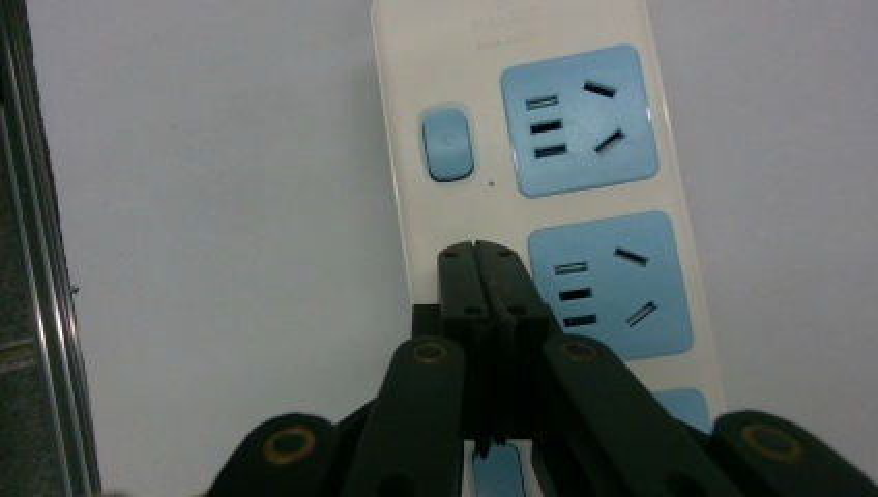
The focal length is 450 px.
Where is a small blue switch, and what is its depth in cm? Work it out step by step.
Pixel: (446, 129)
Opposite edges: (442, 108), (453, 181)
Size in pixels = sqrt((453 - 442)^2 + (181 - 108)^2) = 74 px
Actual size: about 1.9 cm
Distance from the camera = focal length * actual size / size in pixels = 450 * 1.9 / 74 = 11.6 cm
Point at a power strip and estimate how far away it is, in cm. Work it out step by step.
Pixel: (531, 141)
Opposite edges: (403, 234), (682, 195)
Size in pixels = sqrt((682 - 403)^2 + (234 - 195)^2) = 282 px
Actual size: about 6.9 cm
Distance from the camera = focal length * actual size / size in pixels = 450 * 6.9 / 282 = 11.0 cm
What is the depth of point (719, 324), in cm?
13.2
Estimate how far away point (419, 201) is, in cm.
11.6
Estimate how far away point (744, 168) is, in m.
0.134
